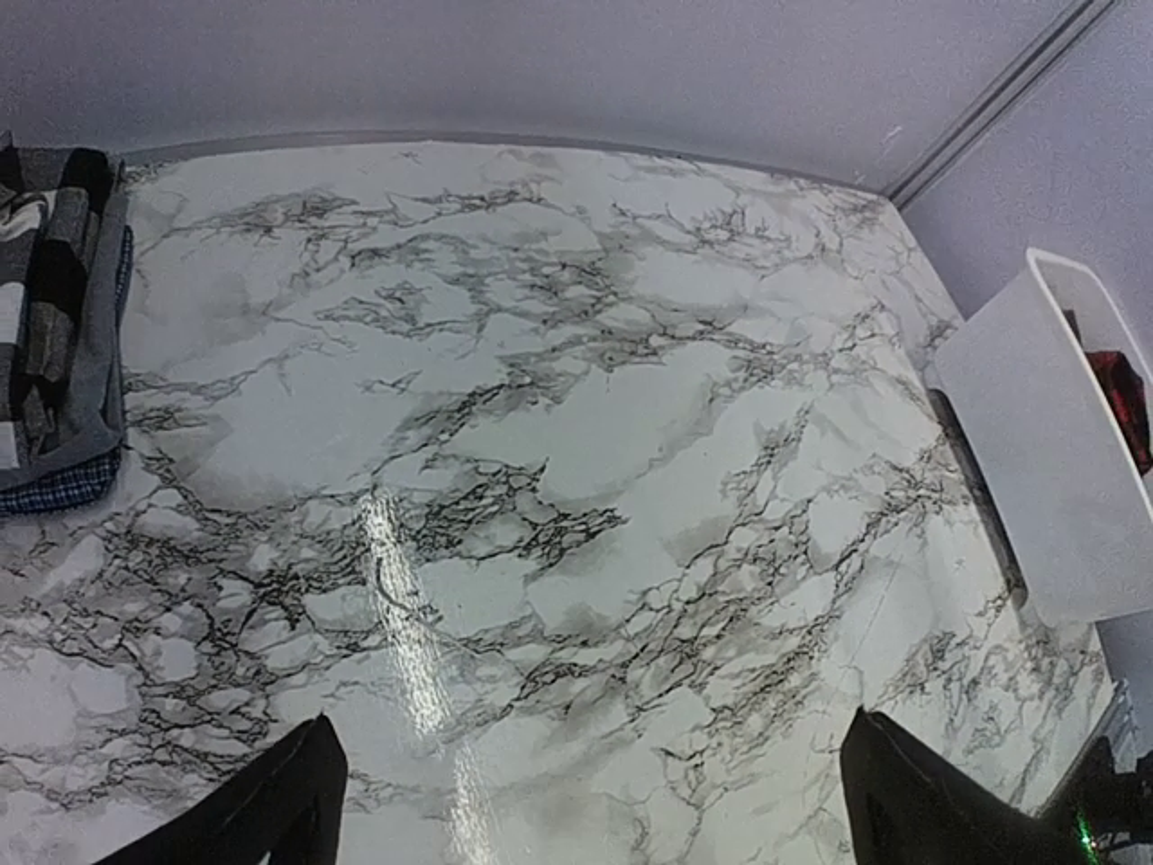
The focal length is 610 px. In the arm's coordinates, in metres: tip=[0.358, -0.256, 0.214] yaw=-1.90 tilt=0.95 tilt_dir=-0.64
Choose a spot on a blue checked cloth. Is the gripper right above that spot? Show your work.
Blue checked cloth: pixel (69, 487)
Spot straight below the gripper: (431, 732)
Offset right in the picture ≈ -0.196 m
Offset up in the picture ≈ 0.088 m
Picture right, in the arm's axes = (cos(yaw), sin(yaw)) = (cos(-1.90), sin(-1.90)) = (-0.323, -0.946)
Picture up, in the arm's axes = (-sin(yaw), cos(yaw)) = (0.946, -0.323)
Move = offset right · picture right + offset up · picture up = -0.196 · (-0.323, -0.946) + 0.088 · (0.946, -0.323) = (0.147, 0.157) m
Goal = tip + move = (0.358, -0.256) + (0.147, 0.157) = (0.505, -0.099) m
Length of the move = √(0.147² + 0.157²) = 0.215 m
Lined up (within 0.02 m)? 0.215 ≥ 0.02, so no
